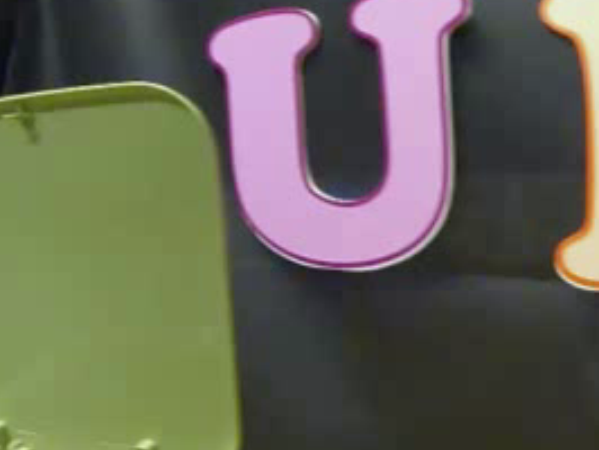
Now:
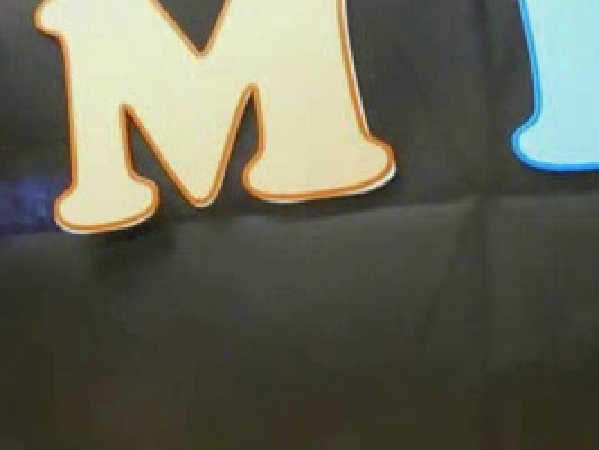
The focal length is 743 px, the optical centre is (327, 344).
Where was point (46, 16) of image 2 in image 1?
[555, 10]
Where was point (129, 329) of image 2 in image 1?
out of view
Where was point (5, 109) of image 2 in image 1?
[477, 116]
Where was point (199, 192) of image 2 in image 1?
out of view
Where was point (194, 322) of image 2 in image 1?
out of view
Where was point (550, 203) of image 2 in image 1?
out of view
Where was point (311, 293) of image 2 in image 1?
out of view
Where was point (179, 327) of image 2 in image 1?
out of view
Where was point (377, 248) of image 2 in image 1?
out of view
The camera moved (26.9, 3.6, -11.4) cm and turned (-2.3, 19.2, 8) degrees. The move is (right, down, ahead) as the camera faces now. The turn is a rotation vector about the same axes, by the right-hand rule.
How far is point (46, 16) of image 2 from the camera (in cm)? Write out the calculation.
Match in image 1: (555, 10)
Lens distortion: too large to triangulate
Depth by eye ≈ 72.5 cm
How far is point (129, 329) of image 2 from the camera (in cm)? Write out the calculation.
Match in image 1: out of view, so can't triangulate
Depth by eye ≈ 80.4 cm
